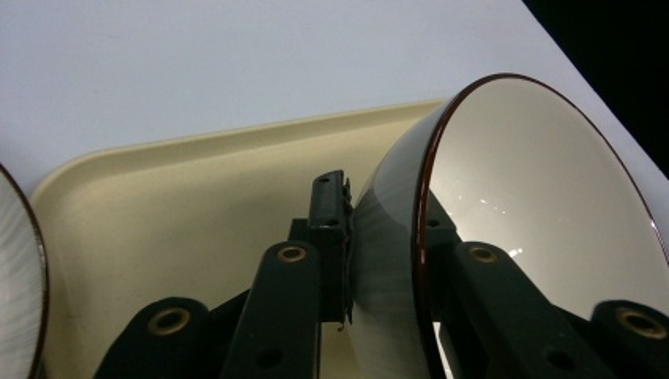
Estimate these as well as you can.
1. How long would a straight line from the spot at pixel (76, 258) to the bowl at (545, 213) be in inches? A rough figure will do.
approx 8 in
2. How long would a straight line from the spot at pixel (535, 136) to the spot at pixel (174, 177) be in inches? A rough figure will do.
approx 6 in
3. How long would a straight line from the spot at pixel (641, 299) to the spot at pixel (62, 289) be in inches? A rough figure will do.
approx 9 in
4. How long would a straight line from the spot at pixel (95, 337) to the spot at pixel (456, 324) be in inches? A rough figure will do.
approx 5 in
